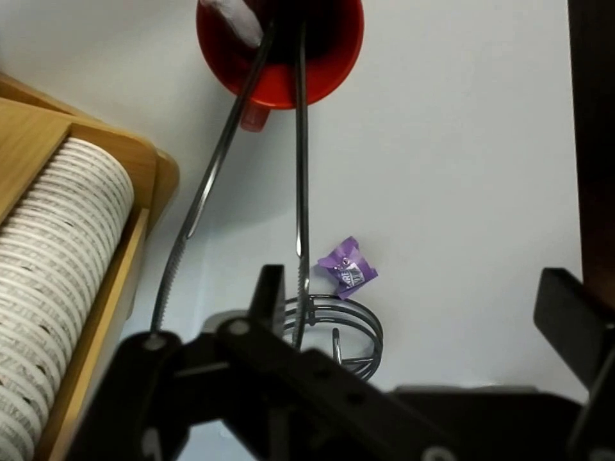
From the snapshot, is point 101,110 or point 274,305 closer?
point 274,305

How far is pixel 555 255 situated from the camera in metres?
0.507

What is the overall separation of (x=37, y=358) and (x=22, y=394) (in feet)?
0.065

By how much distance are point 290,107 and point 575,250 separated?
39.8 cm

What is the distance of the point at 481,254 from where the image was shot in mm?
498

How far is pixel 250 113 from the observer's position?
0.291m

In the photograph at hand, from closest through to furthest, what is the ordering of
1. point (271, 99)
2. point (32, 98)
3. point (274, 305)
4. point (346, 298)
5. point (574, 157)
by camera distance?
point (274, 305), point (271, 99), point (32, 98), point (574, 157), point (346, 298)

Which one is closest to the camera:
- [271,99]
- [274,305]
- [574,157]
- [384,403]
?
[384,403]

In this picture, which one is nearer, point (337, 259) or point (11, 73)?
point (11, 73)

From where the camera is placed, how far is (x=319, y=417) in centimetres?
8.2

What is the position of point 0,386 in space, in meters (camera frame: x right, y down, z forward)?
(-0.137, 0.070, 0.214)

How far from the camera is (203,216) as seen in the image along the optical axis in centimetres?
44.2

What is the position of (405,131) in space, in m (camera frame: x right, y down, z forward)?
(0.085, -0.086, 0.407)

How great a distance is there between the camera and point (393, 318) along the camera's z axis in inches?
21.64

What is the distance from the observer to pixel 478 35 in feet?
1.190

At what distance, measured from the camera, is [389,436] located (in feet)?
0.237

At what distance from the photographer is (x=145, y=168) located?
0.368 m

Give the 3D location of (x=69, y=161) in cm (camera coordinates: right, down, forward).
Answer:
(-16.3, -4.8, 32.8)

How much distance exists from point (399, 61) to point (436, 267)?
0.231 m

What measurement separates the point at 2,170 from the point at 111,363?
232 millimetres

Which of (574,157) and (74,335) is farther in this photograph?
(574,157)

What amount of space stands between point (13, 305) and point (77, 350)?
61 millimetres

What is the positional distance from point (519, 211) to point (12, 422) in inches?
17.34
